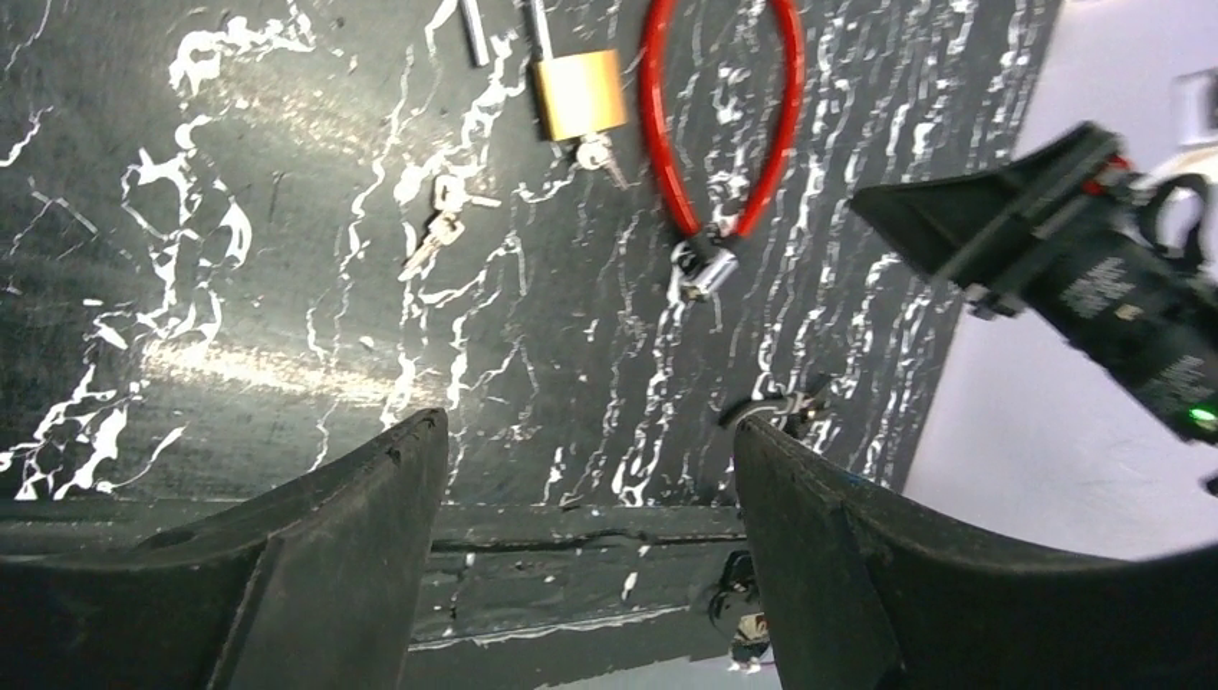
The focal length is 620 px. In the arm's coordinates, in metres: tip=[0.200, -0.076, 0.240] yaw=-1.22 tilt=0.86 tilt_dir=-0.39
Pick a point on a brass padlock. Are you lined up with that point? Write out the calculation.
Brass padlock: at (576, 78)
Where the gripper would land if lowered straight down: (320, 286)
Offset right in the picture ~ 0.153 m
Offset up in the picture ~ 0.111 m
Picture right, in the arm's axes = (cos(yaw), sin(yaw)) = (cos(-1.22), sin(-1.22)) = (0.344, -0.939)
Picture up, in the arm's axes = (-sin(yaw), cos(yaw)) = (0.939, 0.344)
Move = offset right * picture right + offset up * picture up = 0.153 * (0.344, -0.939) + 0.111 * (0.939, 0.344) = (0.157, -0.105) m
New position = tip + move = (0.200, -0.076) + (0.157, -0.105) = (0.357, -0.181) m
Length of the move = sqrt(0.157**2 + (-0.105)**2) = 0.189 m
Lined up (within 0.02 m)? 0.189 >= 0.02, so no
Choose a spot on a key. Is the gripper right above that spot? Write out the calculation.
Key: at (445, 229)
Where the gripper would land if lowered straight down: (320, 286)
Offset right in the picture ~ 0.071 m
Offset up in the picture ~ 0.026 m
Picture right, in the arm's axes = (cos(yaw), sin(yaw)) = (cos(-1.22), sin(-1.22)) = (0.344, -0.939)
Picture up, in the arm's axes = (-sin(yaw), cos(yaw)) = (0.939, 0.344)
Move = offset right * picture right + offset up * picture up = 0.071 * (0.344, -0.939) + 0.026 * (0.939, 0.344) = (0.049, -0.058) m
New position = tip + move = (0.200, -0.076) + (0.049, -0.058) = (0.249, -0.134) m
Length of the move = sqrt(0.049**2 + (-0.058)**2) = 0.076 m
Lined up (within 0.02 m)? 0.076 >= 0.02, so no
